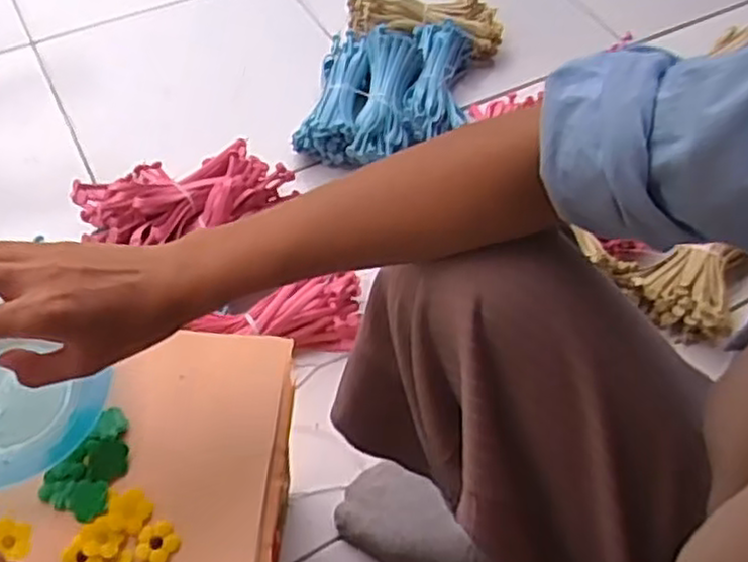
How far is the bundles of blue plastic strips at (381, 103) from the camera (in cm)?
96.7
